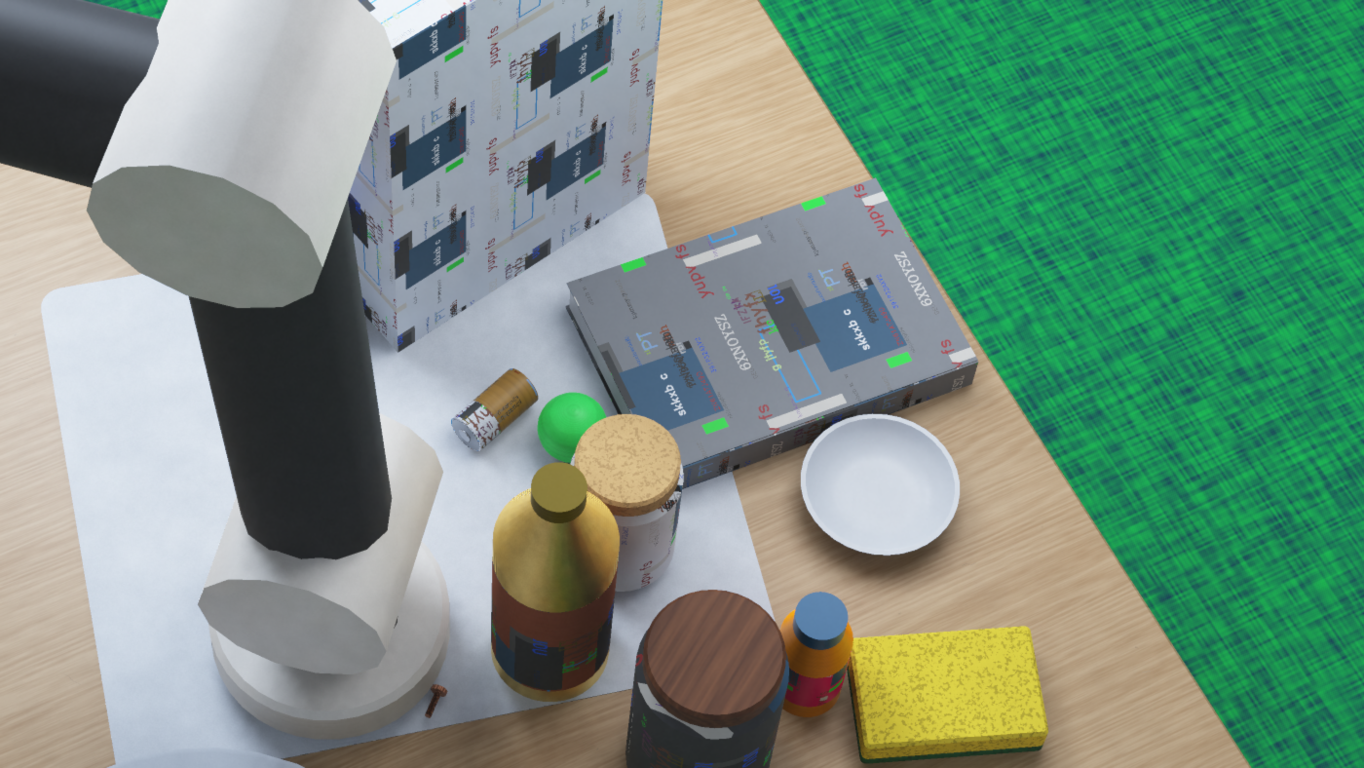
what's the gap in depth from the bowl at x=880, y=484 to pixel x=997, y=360 Approx. 1.01 metres
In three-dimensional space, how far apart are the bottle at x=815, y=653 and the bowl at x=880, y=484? Approx. 0.17 metres
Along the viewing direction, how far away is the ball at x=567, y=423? Approx. 1.78 metres
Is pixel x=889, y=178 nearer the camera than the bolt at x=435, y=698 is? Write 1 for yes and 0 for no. 0
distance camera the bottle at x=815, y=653 Approx. 1.67 metres
